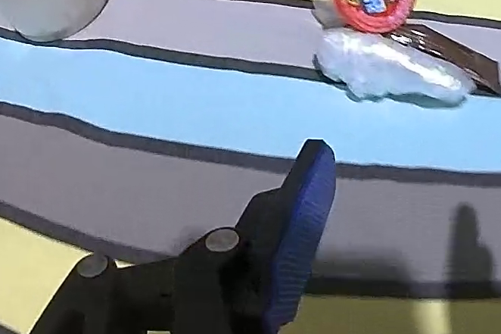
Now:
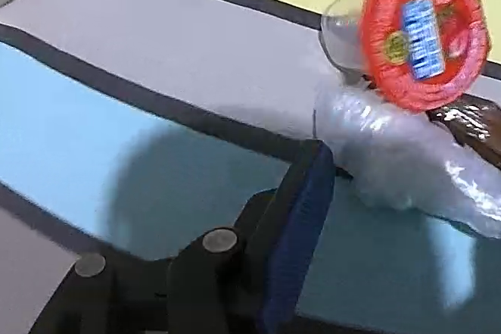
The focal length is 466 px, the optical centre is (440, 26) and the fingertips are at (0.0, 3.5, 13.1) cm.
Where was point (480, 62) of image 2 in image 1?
[409, 4]
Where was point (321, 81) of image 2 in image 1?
[316, 34]
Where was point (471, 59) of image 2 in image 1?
[403, 2]
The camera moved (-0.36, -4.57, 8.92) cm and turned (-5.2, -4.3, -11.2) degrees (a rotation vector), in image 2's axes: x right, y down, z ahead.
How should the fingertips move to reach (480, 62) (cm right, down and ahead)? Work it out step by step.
In image 1: (409, 4)
Lens distortion: small
Corrected for the turn = (409, 4) rotated by (5.2, 4.3, 11.2) degrees = (453, -41)
Shift in y = -41 - 62 = -103 px
Pixels from centre = -41 - 26 = -67 px
Depth = (focal length * move down - pixels from centre * move ahead) / shift = (466 * (-4.57) - (-67) * 8.92) / (-103) = (-2129.62 - (-597.64)) / (-103) = -1531.98 / (-103) = 14.9 cm
Right of the camera = (x - centre x) * depth / focal length = (480 - 440) * 14.9 / 466 = 1.3 cm
Down from the camera = (y - centre y) * depth / focal length = (62 - 26) * 14.9 / 466 = 1.2 cm
From the fingertips = (right, down, depth) - fingertips = (1.3, 1.2, 14.9) - (0.0, 3.5, 13.1) = (1.3, -2.3, 1.8) cm
Would the fingertips close on that exact spot? no
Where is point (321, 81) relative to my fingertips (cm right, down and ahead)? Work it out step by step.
In image 1: (316, 34)
Lens distortion: small
Corrected for the turn = (316, 34) rotated by (5.2, 4.3, 11.2) degrees = (357, -28)
Shift in y = -28 - 81 = -109 px
Pixels from centre = -28 - 26 = -54 px
Depth = (focal length * move down - pixels from centre * move ahead) / shift = (466 * (-4.57) - (-54) * 8.92) / (-109) = (-2129.62 - (-481.68)) / (-109) = -1647.94 / (-109) = 15.1 cm
Right of the camera = (x - centre x) * depth / focal length = (321 - 440) * 15.1 / 466 = -3.9 cm
Down from the camera = (y - centre y) * depth / focal length = (81 - 26) * 15.1 / 466 = 1.8 cm
From the fingertips = (right, down, depth) - fingertips = (-3.9, 1.8, 15.1) - (0.0, 3.5, 13.1) = (-3.9, -1.7, 2.0) cm
Would the fingertips close on that exact spot? no
